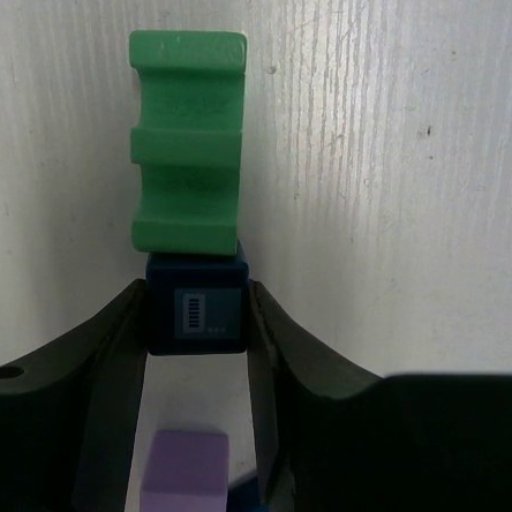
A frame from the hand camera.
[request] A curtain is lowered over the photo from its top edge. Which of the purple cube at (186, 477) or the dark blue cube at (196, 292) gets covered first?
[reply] the dark blue cube
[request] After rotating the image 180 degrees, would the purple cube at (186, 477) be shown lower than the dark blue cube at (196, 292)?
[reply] no
